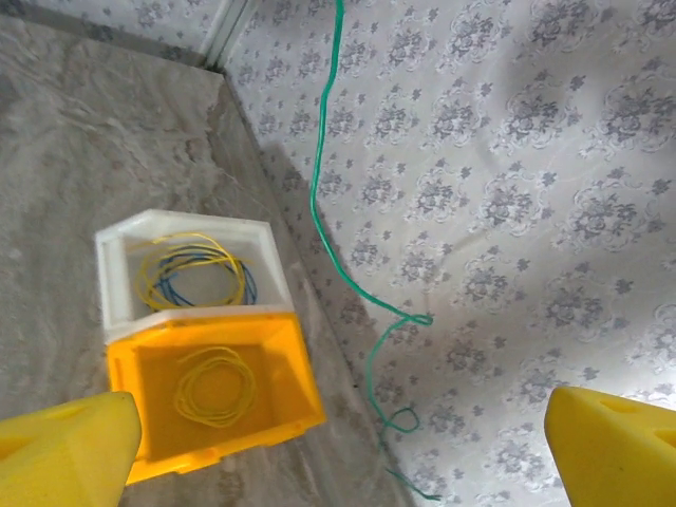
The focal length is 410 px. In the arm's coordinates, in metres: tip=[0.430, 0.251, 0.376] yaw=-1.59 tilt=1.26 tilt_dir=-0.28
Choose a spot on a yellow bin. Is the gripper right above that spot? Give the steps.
Yellow bin: pixel (294, 412)
Going straight down, the gripper lands: below the image
Offset right in the image ≈ 0.174 m
Offset up in the image ≈ 0.129 m
Image right, in the arm's axes = (cos(yaw), sin(yaw)) = (cos(-1.59), sin(-1.59)) = (-0.019, -1.000)
Image up, in the arm's axes = (-sin(yaw), cos(yaw)) = (1.000, -0.019)
Move = offset right · image right + offset up · image up = 0.174 · (-0.019, -1.000) + 0.129 · (1.000, -0.019) = (0.126, -0.176) m
New position = tip + move = (0.430, 0.251) + (0.126, -0.176) = (0.556, 0.075) m
Length of the move = √(0.126² + (-0.176)²) = 0.216 m
Lined up (within 0.02 m)? 0.216 ≥ 0.02, so no
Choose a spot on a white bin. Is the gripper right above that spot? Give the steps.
White bin: pixel (247, 240)
Going straight down, the gripper lands: below the image
Offset right in the image ≈ 0.079 m
Offset up in the image ≈ 0.312 m
Image right, in the arm's axes = (cos(yaw), sin(yaw)) = (cos(-1.59), sin(-1.59)) = (-0.019, -1.000)
Image up, in the arm's axes = (-sin(yaw), cos(yaw)) = (1.000, -0.019)
Move = offset right · image right + offset up · image up = 0.079 · (-0.019, -1.000) + 0.312 · (1.000, -0.019) = (0.310, -0.085) m
New position = tip + move = (0.430, 0.251) + (0.310, -0.085) = (0.740, 0.166) m
Length of the move = √(0.310² + (-0.085)²) = 0.321 m
Lined up (within 0.02 m)? 0.321 ≥ 0.02, so no
